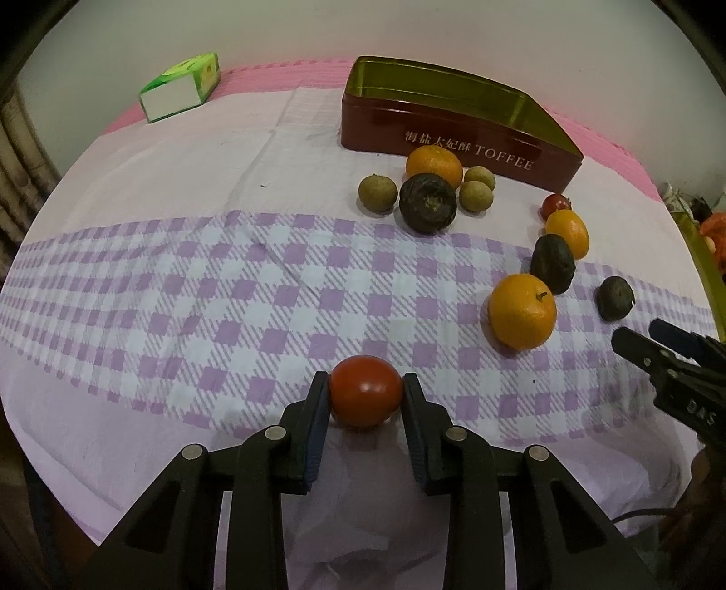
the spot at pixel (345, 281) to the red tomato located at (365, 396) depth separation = 5.3cm
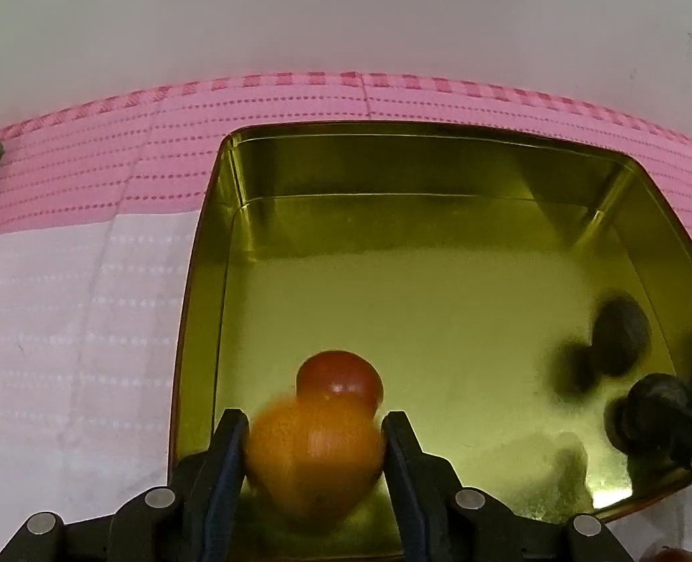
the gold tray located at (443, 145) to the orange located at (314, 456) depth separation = 10.4cm
